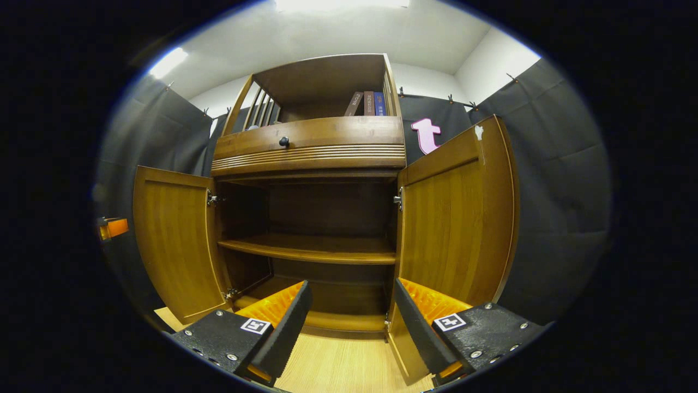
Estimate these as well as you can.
**Question:** From the camera's viewpoint, is pixel (283, 198) closer in than the small dark knob located at (284, 142)? Write 1 for yes and 0 for no.
**Answer:** 0

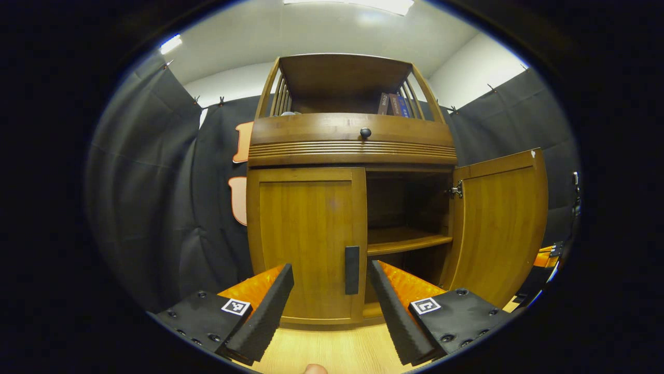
**Question:** From the camera's viewpoint, is the dark upright handle located at (351, 270) closer in than the bare inner shelf located at (404, 241)? Write 1 for yes and 0 for no.
**Answer:** 1

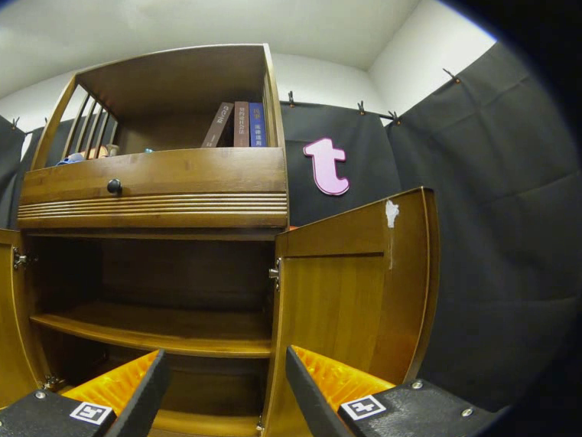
**Question:** From the camera's viewpoint, is the shoe cabinet located at (160, 186) closer in than the matching wooden panel located at (352, 292)? Write 1 for yes and 0 for no.
**Answer:** 0

